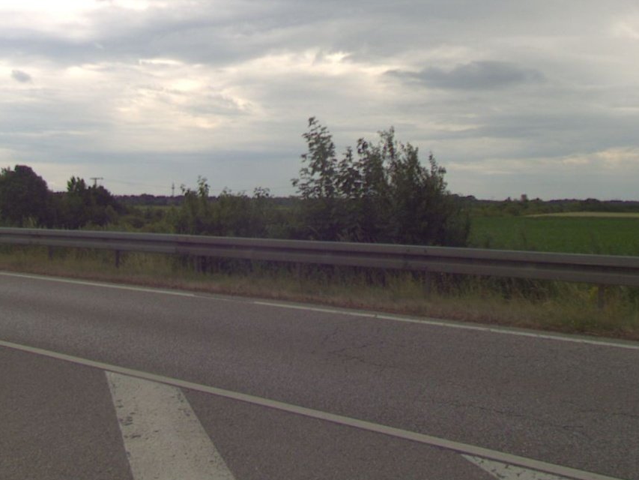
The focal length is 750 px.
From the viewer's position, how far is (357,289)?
34.8 ft

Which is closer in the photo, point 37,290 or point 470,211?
point 37,290

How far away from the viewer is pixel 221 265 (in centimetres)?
1321

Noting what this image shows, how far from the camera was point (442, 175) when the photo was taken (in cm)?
1432

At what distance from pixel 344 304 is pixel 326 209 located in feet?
13.1

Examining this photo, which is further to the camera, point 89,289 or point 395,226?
point 395,226

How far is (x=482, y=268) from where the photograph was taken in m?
9.22

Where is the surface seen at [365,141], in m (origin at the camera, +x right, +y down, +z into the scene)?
(0.75, -1.61, 12.70)

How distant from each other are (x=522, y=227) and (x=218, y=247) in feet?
43.9

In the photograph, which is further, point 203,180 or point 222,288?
point 203,180

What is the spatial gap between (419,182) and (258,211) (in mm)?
2868

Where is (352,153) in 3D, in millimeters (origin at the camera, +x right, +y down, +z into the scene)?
(555, -1442, 12986)

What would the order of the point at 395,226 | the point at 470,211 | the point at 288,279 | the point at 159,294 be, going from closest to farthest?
the point at 159,294 < the point at 288,279 < the point at 395,226 < the point at 470,211

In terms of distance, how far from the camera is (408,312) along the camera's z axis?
9.12 metres

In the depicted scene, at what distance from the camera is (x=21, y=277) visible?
1245 cm

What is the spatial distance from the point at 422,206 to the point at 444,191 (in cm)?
53

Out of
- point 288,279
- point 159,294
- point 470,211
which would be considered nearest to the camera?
point 159,294

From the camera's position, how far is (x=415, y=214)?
13917mm

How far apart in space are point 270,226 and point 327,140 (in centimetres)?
201

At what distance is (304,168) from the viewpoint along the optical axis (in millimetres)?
13558

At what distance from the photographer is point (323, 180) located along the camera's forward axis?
546 inches

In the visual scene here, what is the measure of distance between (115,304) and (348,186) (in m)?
4.95

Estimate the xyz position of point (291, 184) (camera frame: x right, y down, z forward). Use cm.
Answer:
(-52, -98, 1379)
